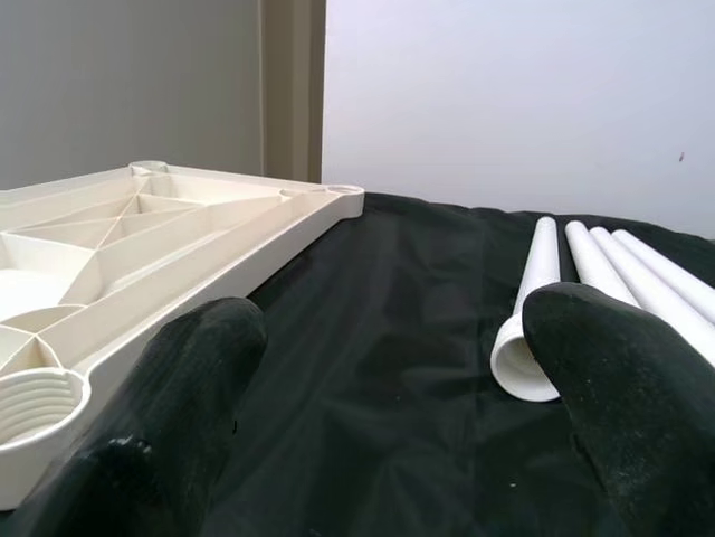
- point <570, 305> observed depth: 83 mm
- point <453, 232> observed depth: 547 mm
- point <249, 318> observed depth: 92 mm
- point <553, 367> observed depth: 89 mm
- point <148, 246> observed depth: 410 mm
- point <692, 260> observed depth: 493 mm
